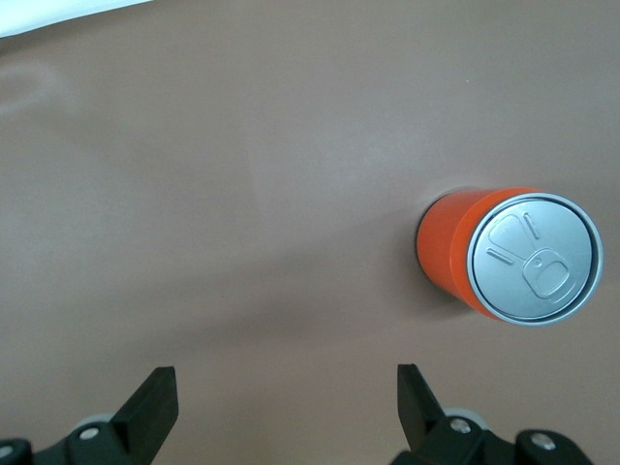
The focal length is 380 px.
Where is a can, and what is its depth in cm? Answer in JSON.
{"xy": [515, 252], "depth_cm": 45.2}
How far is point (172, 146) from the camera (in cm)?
64.2
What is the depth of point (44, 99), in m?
0.636
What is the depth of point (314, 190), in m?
0.647
